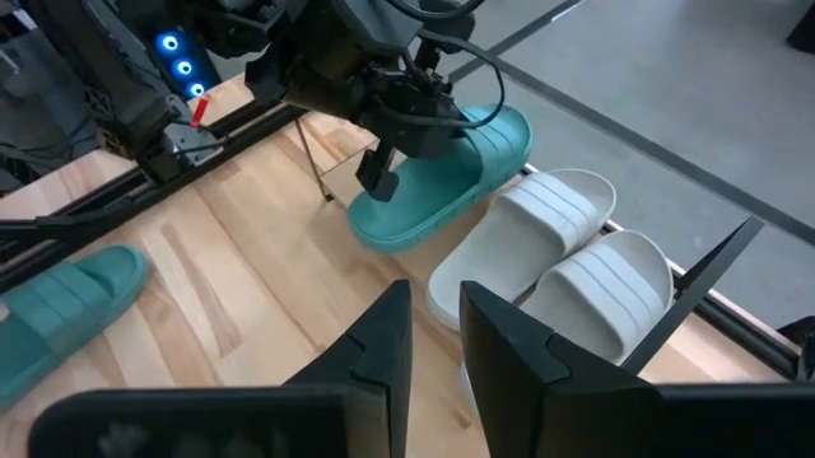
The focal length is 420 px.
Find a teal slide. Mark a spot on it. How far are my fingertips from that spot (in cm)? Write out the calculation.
Where the fingertips would meet: pixel (447, 297), depth ~ 10.9 cm
Teal slide: pixel (64, 305), depth ~ 47.1 cm
Ahead = object depth - fingertip depth = 47.1 - 10.9 = 36.2 cm
Right of the fingertips ~ -40.3 cm
Down from the fingertips ~ 7.3 cm
Distance = sqrt(ahead**2 + right**2 + down**2) = sqrt(36.2**2 + (-40.3)**2 + 7.3**2) = 54.7 cm
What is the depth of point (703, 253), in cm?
148.9
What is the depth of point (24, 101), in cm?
197.7
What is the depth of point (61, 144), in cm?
176.5
